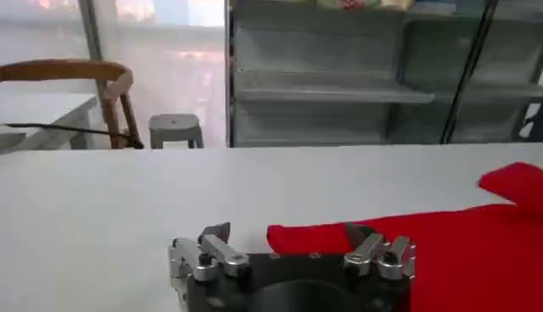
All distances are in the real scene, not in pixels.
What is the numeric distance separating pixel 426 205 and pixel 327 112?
1.274 metres

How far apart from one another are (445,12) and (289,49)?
2.239ft

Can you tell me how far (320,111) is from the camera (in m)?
1.563

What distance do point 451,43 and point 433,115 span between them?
313 mm

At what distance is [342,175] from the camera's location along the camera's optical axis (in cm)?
40.3

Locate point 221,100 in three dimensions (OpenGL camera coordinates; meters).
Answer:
(-0.301, 0.351, -1.666)

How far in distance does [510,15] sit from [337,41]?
69.4 centimetres

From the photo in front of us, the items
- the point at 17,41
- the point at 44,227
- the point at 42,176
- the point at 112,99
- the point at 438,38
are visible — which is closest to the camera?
the point at 44,227

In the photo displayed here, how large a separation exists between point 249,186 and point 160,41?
1457 millimetres

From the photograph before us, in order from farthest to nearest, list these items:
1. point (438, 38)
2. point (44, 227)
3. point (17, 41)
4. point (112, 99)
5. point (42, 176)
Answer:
point (17, 41) > point (438, 38) > point (112, 99) > point (42, 176) > point (44, 227)

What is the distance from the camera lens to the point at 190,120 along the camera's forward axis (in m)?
1.487

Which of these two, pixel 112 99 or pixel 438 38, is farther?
pixel 438 38

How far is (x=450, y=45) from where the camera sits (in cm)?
119.0

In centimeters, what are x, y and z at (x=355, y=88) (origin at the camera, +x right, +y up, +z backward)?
(37.8, 32.1, -126.6)

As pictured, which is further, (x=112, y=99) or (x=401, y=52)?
(x=401, y=52)

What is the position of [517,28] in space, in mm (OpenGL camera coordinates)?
(1047, 560, -1189)

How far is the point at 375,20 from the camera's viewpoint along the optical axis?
1.420 metres

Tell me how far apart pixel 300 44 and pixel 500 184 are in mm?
1213

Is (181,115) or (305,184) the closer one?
(305,184)

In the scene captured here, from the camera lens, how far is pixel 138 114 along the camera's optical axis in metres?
1.666

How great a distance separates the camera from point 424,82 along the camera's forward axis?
4.432 ft

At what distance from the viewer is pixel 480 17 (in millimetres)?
1051

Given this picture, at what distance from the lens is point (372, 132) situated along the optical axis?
166.8 centimetres
